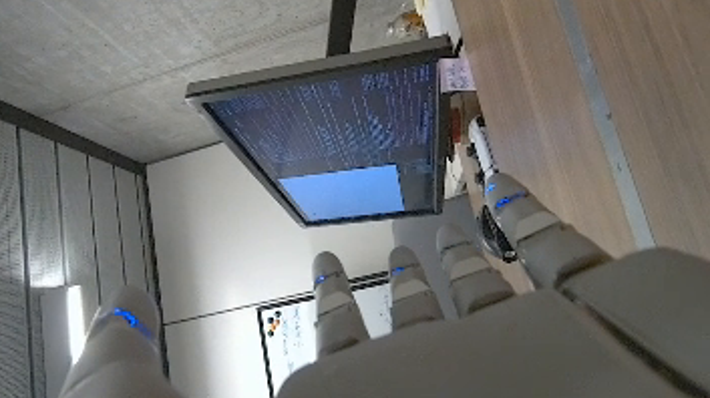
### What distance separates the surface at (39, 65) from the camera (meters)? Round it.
1.5

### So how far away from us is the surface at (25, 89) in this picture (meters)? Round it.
1.6

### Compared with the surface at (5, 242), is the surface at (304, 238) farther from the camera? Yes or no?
yes

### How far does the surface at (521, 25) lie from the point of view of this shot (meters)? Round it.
0.3

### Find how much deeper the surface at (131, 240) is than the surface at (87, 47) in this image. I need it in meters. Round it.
0.8

